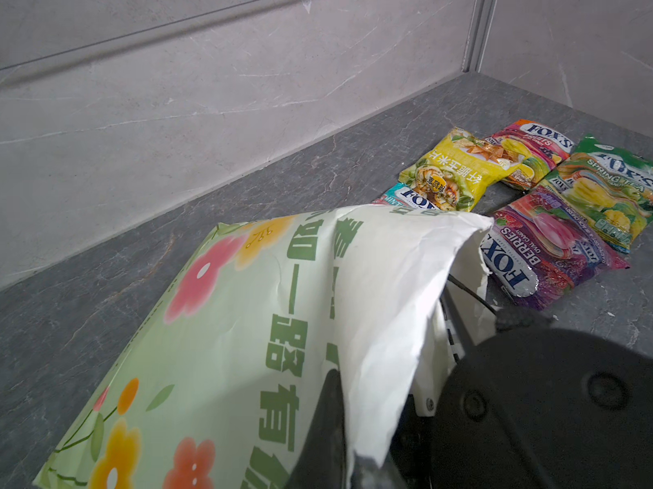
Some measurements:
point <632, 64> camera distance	45cm
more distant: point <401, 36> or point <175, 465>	point <401, 36>
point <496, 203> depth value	40cm
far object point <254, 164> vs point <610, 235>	point <254, 164>
